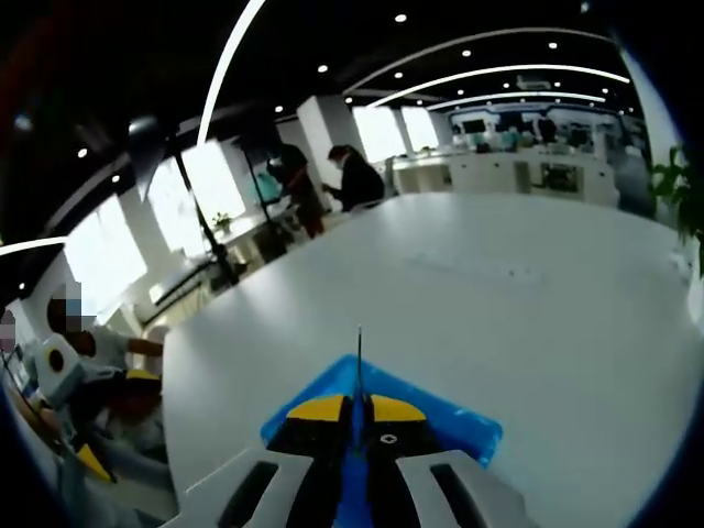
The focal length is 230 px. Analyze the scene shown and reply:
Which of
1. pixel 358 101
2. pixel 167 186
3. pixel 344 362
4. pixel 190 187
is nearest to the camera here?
pixel 344 362

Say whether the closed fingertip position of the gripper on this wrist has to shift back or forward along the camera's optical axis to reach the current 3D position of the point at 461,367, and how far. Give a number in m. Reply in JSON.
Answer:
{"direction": "forward", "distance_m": 0.104}

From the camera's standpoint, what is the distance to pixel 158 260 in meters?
3.067

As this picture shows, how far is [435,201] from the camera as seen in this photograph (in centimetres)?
83.3

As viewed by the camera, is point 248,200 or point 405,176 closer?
point 405,176

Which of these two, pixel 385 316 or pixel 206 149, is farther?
pixel 206 149

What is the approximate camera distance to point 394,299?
1.251ft

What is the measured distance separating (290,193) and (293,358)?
2.296 meters

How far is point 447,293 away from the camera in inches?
13.81

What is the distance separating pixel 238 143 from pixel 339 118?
8.732 ft

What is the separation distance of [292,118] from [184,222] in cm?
444.1

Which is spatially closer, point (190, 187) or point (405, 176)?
point (190, 187)

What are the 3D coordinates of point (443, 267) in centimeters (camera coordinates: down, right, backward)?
(-2.6, 16.7, -41.7)

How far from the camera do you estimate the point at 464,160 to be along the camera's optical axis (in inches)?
84.45

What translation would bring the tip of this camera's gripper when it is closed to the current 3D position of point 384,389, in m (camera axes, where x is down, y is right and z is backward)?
(0.041, 0.024, -0.077)

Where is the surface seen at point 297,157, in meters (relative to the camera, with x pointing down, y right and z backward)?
(-1.330, -0.621, -2.201)

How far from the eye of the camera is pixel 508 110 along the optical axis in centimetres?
321.8

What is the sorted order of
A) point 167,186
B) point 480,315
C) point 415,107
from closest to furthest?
point 480,315 → point 167,186 → point 415,107

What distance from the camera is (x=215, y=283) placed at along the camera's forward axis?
2020 mm

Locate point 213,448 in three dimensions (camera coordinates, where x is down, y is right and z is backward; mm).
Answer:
(216, -183, -201)

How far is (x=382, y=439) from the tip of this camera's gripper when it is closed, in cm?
6.2

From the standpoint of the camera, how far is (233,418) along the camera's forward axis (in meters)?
0.244

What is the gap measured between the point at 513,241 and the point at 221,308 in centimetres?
74.6

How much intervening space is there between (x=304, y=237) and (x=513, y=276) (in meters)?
2.547

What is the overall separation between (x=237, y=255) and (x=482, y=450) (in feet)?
10.225

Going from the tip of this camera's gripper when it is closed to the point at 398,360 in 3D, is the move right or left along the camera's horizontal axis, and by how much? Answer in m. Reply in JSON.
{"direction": "right", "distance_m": 0.049}

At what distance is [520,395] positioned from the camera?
0.169 m
